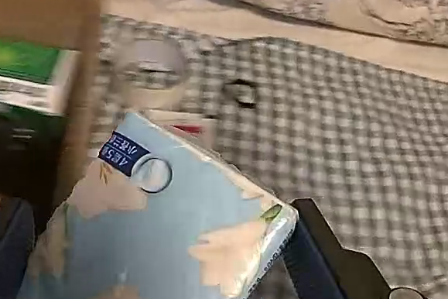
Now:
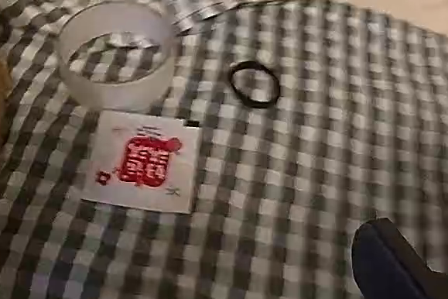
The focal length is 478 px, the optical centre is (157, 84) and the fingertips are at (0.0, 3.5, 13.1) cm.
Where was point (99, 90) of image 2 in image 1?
[142, 96]
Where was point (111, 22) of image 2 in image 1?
[140, 53]
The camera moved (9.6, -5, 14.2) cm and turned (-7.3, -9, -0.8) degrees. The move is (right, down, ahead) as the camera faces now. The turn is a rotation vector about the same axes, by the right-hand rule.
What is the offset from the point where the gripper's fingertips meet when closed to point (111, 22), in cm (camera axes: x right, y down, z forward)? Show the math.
Same point in image 1: (140, 53)
Lens distortion: small
Corrected for the turn = (140, 53) rotated by (7.3, 9, 0.8) degrees = (217, -9)
Shift in x = 217 - 111 = 106 px
Pixels from centre = 217 - 157 = 60 px
Depth = (focal length × move right - pixels from centre × move ahead) / shift = (478 × 9.6 - 60 × 14.2) / 106 = (4588.8 - 852) / 106 = 3736.8 / 106 = 35.3 cm
Right of the camera = (x - centre x) × depth / focal length = (111 - 157) × 35.3 / 478 = -3.4 cm
Down from the camera = (y - centre y) × depth / focal length = (22 - 84) × 35.3 / 478 = -4.6 cm
From the fingertips = (right, down, depth) - fingertips = (-3.4, -4.6, 35.3) - (0.0, 3.5, 13.1) = (-3.4, -8.1, 22.2) cm
Between the fingers? no
